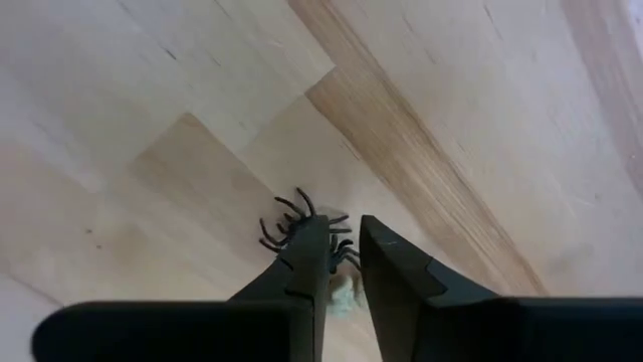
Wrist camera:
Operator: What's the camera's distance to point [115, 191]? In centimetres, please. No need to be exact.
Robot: 11 centimetres
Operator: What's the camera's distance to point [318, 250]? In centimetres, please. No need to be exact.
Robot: 8 centimetres
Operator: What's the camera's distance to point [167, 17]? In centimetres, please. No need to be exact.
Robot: 9 centimetres
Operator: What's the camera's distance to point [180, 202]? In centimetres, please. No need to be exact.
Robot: 11 centimetres
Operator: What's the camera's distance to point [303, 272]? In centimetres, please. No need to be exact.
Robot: 7 centimetres
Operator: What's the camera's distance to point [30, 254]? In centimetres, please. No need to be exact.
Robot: 11 centimetres
